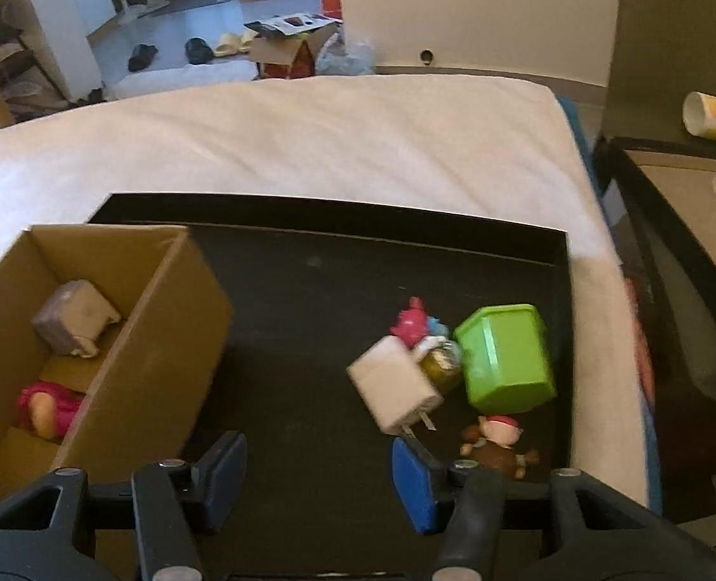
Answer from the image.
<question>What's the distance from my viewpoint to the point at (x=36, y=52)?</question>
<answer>About 136.0cm.</answer>
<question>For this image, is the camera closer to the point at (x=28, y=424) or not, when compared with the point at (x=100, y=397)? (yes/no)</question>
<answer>No.</answer>
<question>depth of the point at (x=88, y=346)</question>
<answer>About 30.2cm.</answer>
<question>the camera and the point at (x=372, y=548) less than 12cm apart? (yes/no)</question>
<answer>No.</answer>
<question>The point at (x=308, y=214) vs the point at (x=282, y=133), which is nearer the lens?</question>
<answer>The point at (x=308, y=214).</answer>
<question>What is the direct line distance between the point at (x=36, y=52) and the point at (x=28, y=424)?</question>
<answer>About 181.5cm.</answer>
